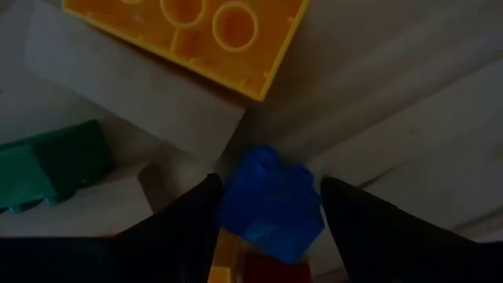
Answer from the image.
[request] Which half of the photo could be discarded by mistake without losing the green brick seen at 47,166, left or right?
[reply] Right.
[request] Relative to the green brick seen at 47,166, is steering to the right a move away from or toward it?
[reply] Away from.
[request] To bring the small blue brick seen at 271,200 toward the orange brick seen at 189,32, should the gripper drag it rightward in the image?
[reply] No.
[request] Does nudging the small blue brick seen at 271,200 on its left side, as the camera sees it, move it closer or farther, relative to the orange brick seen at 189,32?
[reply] Farther.
